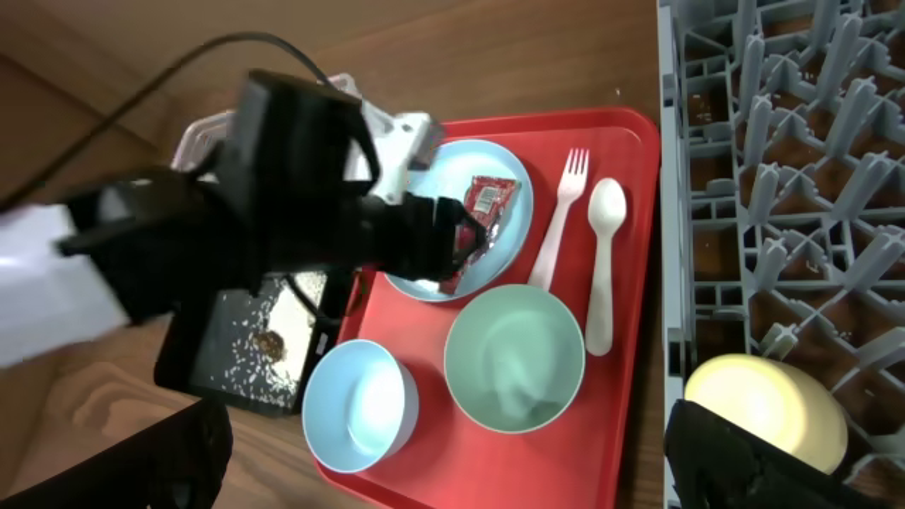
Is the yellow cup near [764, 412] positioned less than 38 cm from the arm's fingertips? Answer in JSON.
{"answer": true}
